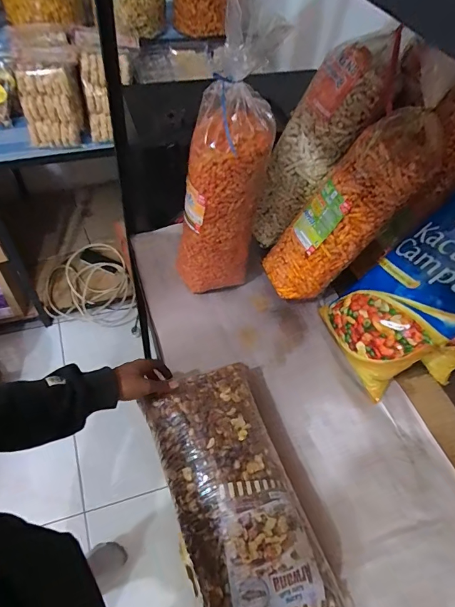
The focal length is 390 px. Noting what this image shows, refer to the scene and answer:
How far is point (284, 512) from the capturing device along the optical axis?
0.531 metres

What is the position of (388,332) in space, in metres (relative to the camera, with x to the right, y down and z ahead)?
(0.292, 0.057, 0.735)

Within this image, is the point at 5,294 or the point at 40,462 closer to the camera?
the point at 40,462

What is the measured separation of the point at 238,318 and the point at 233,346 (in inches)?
2.74

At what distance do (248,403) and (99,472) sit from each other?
3.963 feet

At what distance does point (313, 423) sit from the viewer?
2.482 feet

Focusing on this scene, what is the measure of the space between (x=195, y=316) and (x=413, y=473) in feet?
1.666

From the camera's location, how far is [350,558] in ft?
1.966

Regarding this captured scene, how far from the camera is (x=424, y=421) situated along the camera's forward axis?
768 mm

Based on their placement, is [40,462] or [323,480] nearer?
[323,480]

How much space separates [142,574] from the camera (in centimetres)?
119.1

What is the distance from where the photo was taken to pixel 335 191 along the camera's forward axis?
74.3cm

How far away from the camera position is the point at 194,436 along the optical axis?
1.880 feet

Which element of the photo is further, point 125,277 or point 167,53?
point 125,277

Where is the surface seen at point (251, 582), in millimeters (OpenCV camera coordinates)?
(29, 349, 469)

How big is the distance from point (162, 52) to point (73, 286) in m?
1.009

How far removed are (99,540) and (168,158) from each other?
119.5cm

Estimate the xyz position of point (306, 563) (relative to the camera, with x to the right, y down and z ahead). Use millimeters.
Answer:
(102, 341, 498)

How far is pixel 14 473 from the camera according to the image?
1244 millimetres

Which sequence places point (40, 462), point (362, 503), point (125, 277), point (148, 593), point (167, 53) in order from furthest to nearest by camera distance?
1. point (125, 277)
2. point (167, 53)
3. point (40, 462)
4. point (148, 593)
5. point (362, 503)

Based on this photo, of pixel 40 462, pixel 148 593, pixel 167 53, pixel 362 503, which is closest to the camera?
pixel 362 503

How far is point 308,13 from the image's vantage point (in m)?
1.280

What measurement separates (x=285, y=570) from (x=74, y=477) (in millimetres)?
1061
